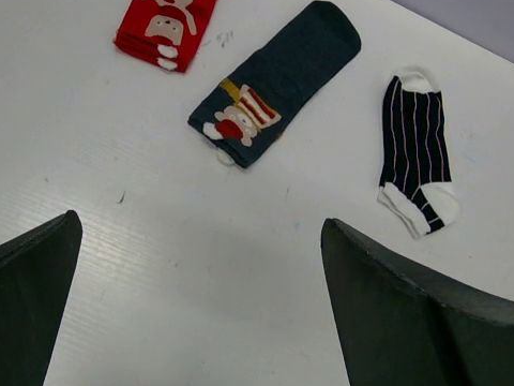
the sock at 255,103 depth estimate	44.3cm.
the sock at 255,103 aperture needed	7.8cm.
